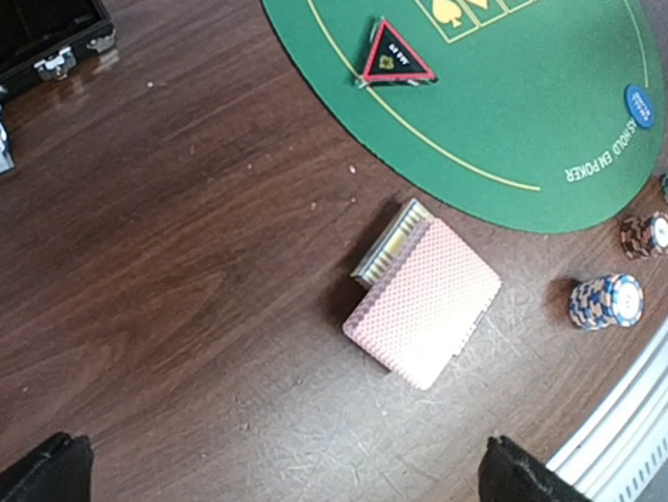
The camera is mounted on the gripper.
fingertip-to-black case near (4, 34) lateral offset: left 20 centimeters
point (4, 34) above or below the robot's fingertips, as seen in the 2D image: above
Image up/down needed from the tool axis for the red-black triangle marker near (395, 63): up
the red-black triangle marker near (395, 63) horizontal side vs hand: right
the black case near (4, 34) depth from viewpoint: 29 centimeters
